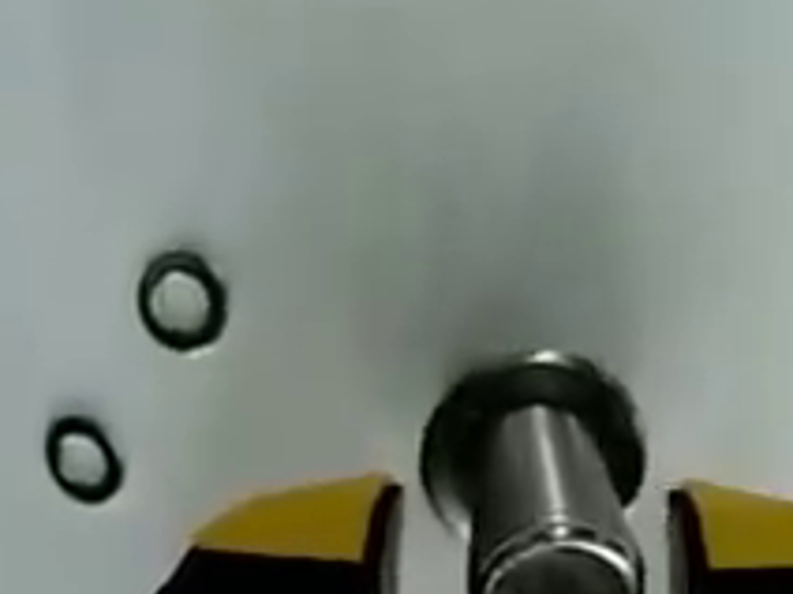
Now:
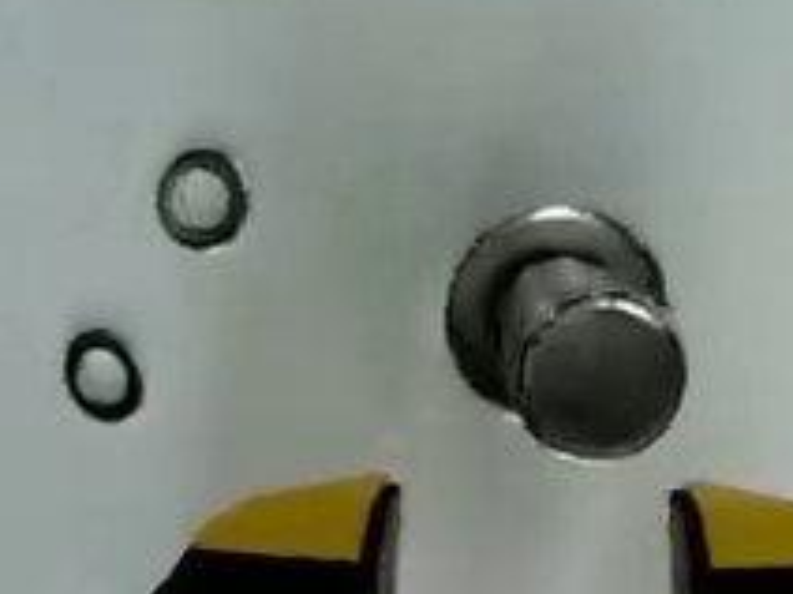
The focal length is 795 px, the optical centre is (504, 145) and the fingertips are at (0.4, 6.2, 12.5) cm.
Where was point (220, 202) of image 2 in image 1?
[201, 307]
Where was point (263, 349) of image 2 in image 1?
[246, 437]
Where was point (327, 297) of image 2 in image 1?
[310, 389]
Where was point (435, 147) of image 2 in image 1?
[428, 239]
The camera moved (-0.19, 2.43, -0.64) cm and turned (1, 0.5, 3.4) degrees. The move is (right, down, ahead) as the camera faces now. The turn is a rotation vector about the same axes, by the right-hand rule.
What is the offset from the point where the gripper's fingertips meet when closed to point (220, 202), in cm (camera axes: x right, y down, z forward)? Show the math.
Match in image 1: (201, 307)
Lens distortion: large, but it mostly cancels out here
Without the rotation = (201, 307) rotated by (-1, -0.5, -3.4) degrees = (202, 340)
Disparity in y = 340 − 202 = 138 px
Pixels from centre = 340 − 145 = 195 px
Depth = (focal length × move down − pixels from centre × move ahead) ÷ disparity = (795 × 2.43 − 195 × (-0.64)) ÷ 138 = (1931.85 − (-124.8)) ÷ 138 = 2056.65 ÷ 138 = 14.9 cm
Right of the camera ≈ -5.6 cm
Down from the camera ≈ 1.1 cm
From the fingertips = (right, down, depth) − fingertips = (-5.6, 1.1, 14.9) − (0.4, 6.2, 12.5) = (-6.0, -5.1, 2.4) cm
Is that point where the fingertips would close? no
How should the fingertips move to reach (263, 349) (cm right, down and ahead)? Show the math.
Match in image 1: (246, 437)
Lens distortion: too large to triangulate
Depth ≈ 14.0 cm
Right of the camera ≈ -4.5 cm
Down from the camera ≈ 3.8 cm
From the fingertips = (right, down, depth) − fingertips = (-4.5, 3.8, 14.0) − (0.4, 6.2, 12.5) = (-4.9, -2.4, 1.5) cm
Is that point where the fingertips would close? no
